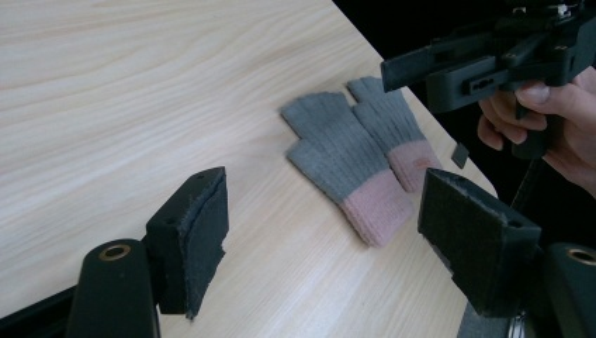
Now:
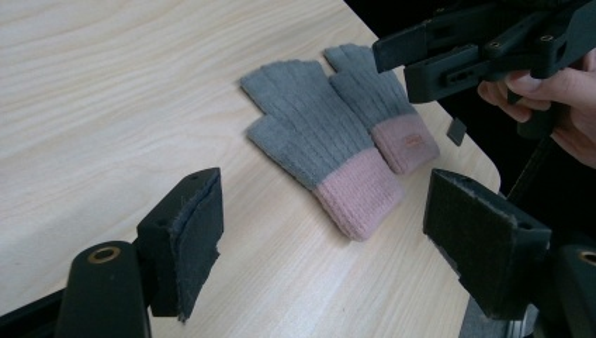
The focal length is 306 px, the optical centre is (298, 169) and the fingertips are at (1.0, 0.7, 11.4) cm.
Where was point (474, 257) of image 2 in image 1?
[466, 255]
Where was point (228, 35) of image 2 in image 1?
[270, 70]
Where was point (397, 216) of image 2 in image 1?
[407, 228]
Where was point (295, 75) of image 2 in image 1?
[325, 105]
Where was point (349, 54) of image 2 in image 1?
[368, 85]
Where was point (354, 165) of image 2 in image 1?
[374, 184]
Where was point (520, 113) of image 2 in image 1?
[516, 134]
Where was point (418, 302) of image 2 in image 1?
[424, 301]
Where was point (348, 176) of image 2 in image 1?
[368, 193]
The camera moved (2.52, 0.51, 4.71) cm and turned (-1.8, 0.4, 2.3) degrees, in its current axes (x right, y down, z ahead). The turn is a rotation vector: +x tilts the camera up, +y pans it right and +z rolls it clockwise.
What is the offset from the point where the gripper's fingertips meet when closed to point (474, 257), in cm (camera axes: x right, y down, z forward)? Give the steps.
Same point in image 1: (466, 255)
Lens distortion: small
With the camera's turn undone = (466, 255) rotated by (1.8, -0.4, -2.3) degrees = (465, 238)
Shift in y = 238 - 257 = -19 px
Pixels from centre = 238 - 169 = 69 px
Depth = (focal length * move down - pixels from centre * move ahead) / shift = (306 * 0.51 - 69 * 4.71) / (-19) = (156.06 - 324.99) / (-19) = -168.93 / (-19) = 8.9 cm
Right of the camera = (x - centre x) * depth / focal length = (474 - 298) * 8.9 / 306 = 5.1 cm
Down from the camera = (y - centre y) * depth / focal length = (257 - 169) * 8.9 / 306 = 2.6 cm
Offset = (right, down, depth) - fingertips = (5.1, 2.6, 8.9) - (1.0, 0.7, 11.4) = (4.1, 1.9, -2.5) cm
If I closed now, would that point be between the fingertips? maybe
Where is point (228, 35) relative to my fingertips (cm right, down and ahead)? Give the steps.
Same point in image 1: (270, 70)
Lens distortion: small
With the camera's turn undone = (270, 70) rotated by (1.8, -0.4, -2.3) degrees = (263, 60)
Shift in x = 263 - 228 = 35 px
Pixels from centre = 263 - 298 = -35 px
Depth = (focal length * move right - pixels from centre * move ahead) / shift = (306 * 2.52 - (-35) * 4.71) / 35 = (771.12 - (-164.85)) / 35 = 935.97 / 35 = 26.7 cm
Right of the camera = (x - centre x) * depth / focal length = (228 - 298) * 26.7 / 306 = -6.1 cm
Down from the camera = (y - centre y) * depth / focal length = (35 - 169) * 26.7 / 306 = -11.7 cm
Offset = (right, down, depth) - fingertips = (-6.1, -11.7, 26.7) - (1.0, 0.7, 11.4) = (-7.1, -12.4, 15.3) cm
If I closed now, would that point be between the fingertips? no
